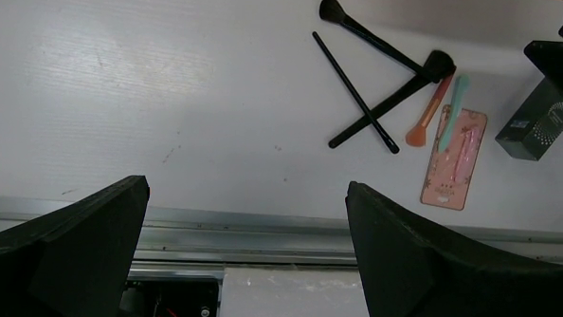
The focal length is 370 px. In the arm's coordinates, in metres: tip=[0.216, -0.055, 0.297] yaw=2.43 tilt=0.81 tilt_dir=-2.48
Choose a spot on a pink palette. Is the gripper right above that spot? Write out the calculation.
Pink palette: pixel (450, 167)
Spot straight below the gripper: (204, 137)
Error right in the image ≈ 0.327 m
Error up in the image ≈ -0.041 m
Image right, in the arm's axes = (cos(yaw), sin(yaw)) = (cos(2.43), sin(2.43)) = (-0.757, 0.653)
Image up, in the arm's axes = (-sin(yaw), cos(yaw)) = (-0.653, -0.757)
Move = error right × image right + error up × image up = 0.327 × (-0.757, 0.653) + (-0.041) × (-0.653, -0.757) = (-0.221, 0.245) m
New position = tip + move = (0.216, -0.055) + (-0.221, 0.245) = (-0.005, 0.190) m
Distance to move = √((-0.221)² + 0.245²) = 0.330 m
Lined up (within 0.02 m)? 0.330 ≥ 0.02, so no
